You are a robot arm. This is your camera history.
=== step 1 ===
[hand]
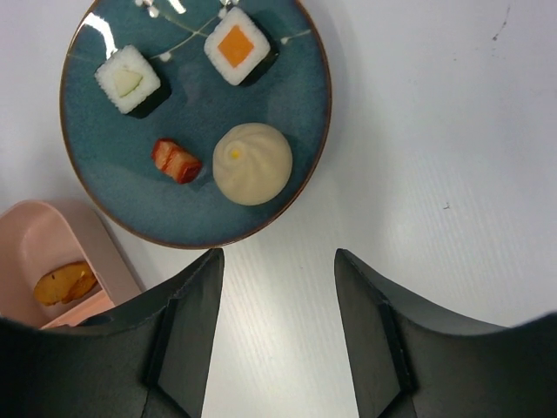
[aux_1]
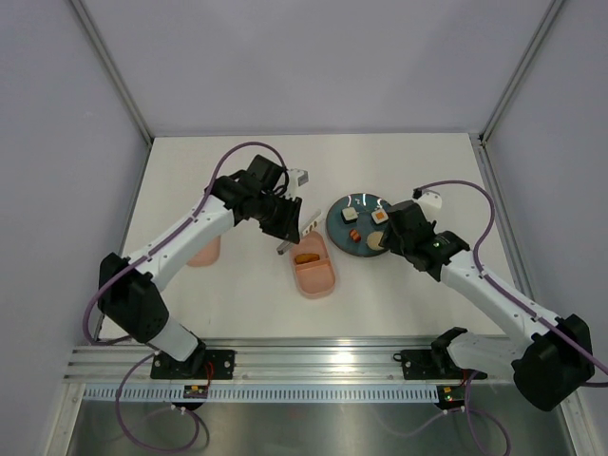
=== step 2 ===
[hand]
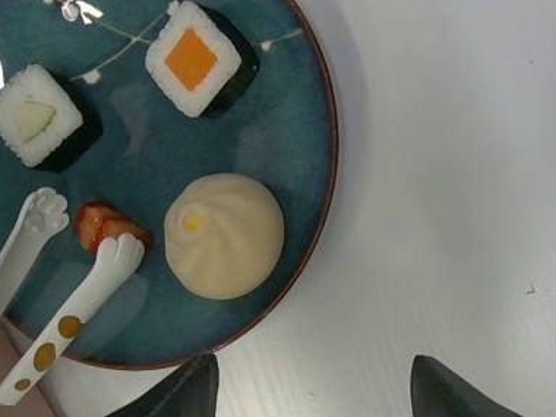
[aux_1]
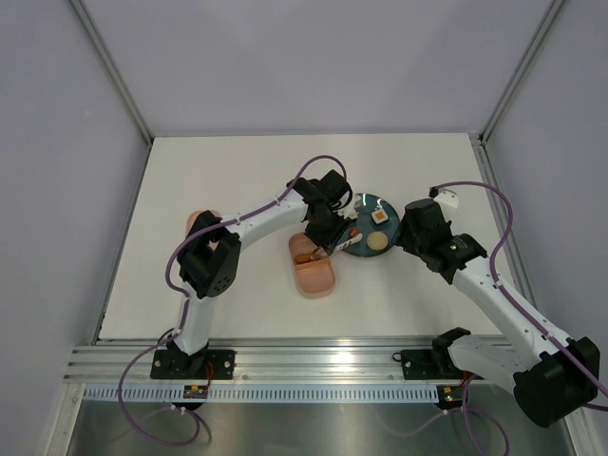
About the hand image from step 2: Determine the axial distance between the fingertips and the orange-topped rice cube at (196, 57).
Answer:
approximately 16.8 cm
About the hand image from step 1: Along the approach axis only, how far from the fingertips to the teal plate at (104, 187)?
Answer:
approximately 11.1 cm
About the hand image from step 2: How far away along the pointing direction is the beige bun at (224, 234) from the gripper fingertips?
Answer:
approximately 9.7 cm
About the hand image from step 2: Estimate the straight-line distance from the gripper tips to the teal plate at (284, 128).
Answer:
approximately 15.7 cm
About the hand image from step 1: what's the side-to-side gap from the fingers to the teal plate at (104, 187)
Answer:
14.1 cm left
